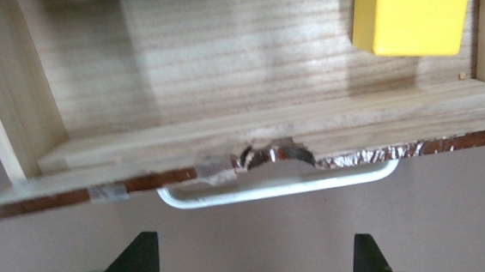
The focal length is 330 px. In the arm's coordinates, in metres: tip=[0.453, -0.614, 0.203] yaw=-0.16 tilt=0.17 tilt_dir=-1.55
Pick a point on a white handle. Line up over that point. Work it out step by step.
White handle: pixel (180, 198)
Spot straight below the gripper: (259, 195)
Offset right in the image ≈ -0.051 m
Offset up in the image ≈ 0.001 m
Image right, in the arm's axes = (cos(yaw), sin(yaw)) = (cos(-0.16), sin(-0.16)) = (0.987, -0.159)
Image up, in the arm's axes = (-sin(yaw), cos(yaw)) = (0.159, 0.987)
Move = offset right * image right + offset up * image up = -0.051 * (0.987, -0.159) + 0.001 * (0.159, 0.987) = (-0.050, 0.009) m
Target = tip + move = (0.453, -0.614) + (-0.050, 0.009) = (0.403, -0.605) m
Length of the move = sqrt((-0.050)^2 + 0.009^2) = 0.051 m
Lined up to begin with (within 0.02 m)? 0.051 >= 0.02, so no
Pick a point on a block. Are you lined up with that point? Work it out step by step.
Block: pixel (410, 1)
Spot straight below the gripper: (259, 195)
Offset right in the image ≈ 0.085 m
Offset up in the image ≈ 0.119 m
Image right, in the arm's axes = (cos(yaw), sin(yaw)) = (cos(-0.16), sin(-0.16)) = (0.987, -0.159)
Image up, in the arm's axes = (-sin(yaw), cos(yaw)) = (0.159, 0.987)
Move = offset right * image right + offset up * image up = 0.085 * (0.987, -0.159) + 0.119 * (0.159, 0.987) = (0.103, 0.104) m
Target = tip + move = (0.453, -0.614) + (0.103, 0.104) = (0.556, -0.510) m
Length of the move = sqrt(0.103^2 + 0.104^2) = 0.146 m
Lined up (within 0.02 m)? 0.146 >= 0.02, so no
